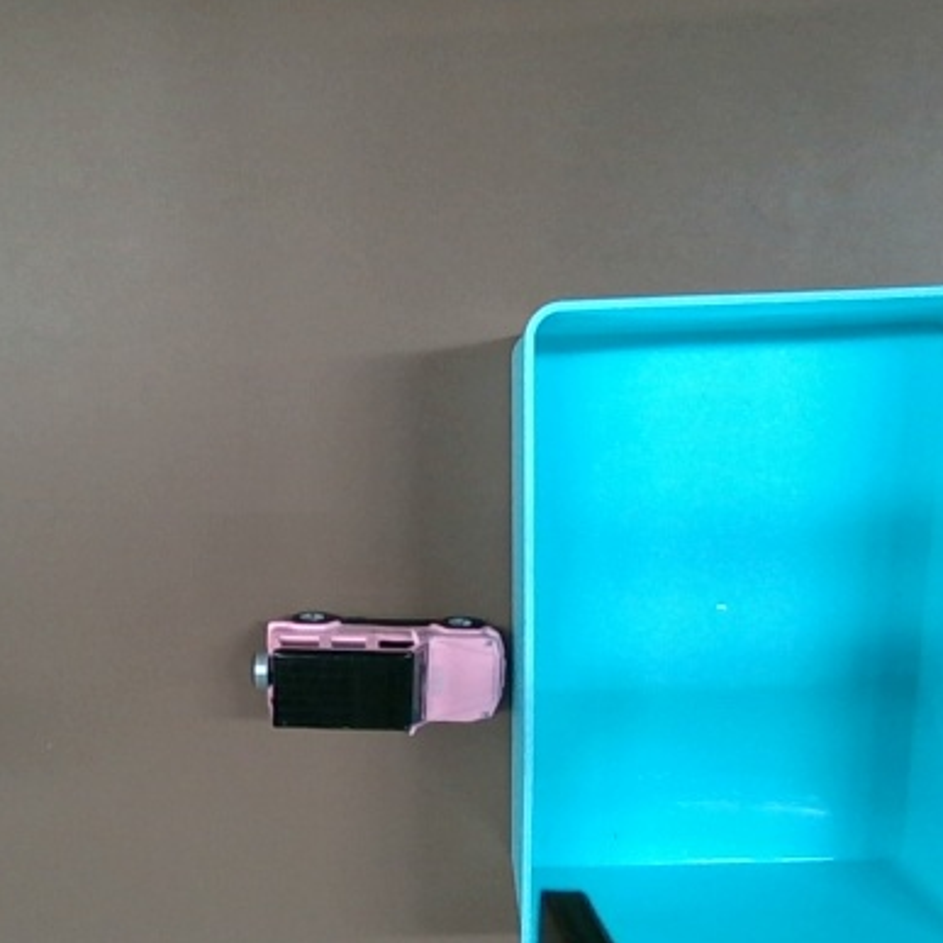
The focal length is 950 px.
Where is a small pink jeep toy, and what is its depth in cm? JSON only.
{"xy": [330, 673], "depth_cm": 47.1}
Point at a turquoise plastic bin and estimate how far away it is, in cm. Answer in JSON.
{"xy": [810, 510], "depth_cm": 49.4}
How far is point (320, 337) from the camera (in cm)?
48.3
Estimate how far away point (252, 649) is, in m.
0.520
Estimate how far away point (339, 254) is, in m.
0.474
